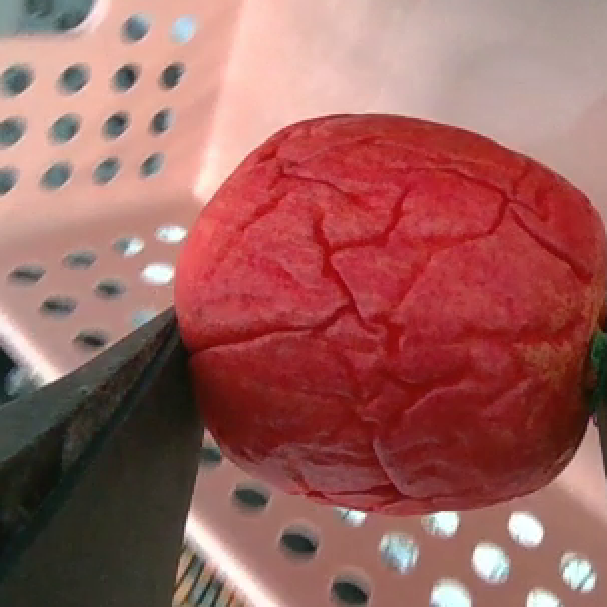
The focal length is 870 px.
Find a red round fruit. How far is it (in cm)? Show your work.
Position in the image: (393, 281)
Opposite edges: (176, 281), (590, 345)
Size in pixels = sqrt((590 - 176)^2 + (345 - 281)^2) = 419 px
Real size ≈ 5.9 cm
Distance = focal length * real size / size in pixels = 870 * 5.9 / 419 = 12.3 cm
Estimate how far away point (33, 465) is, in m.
0.081
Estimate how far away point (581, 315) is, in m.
0.120
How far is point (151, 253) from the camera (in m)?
0.240
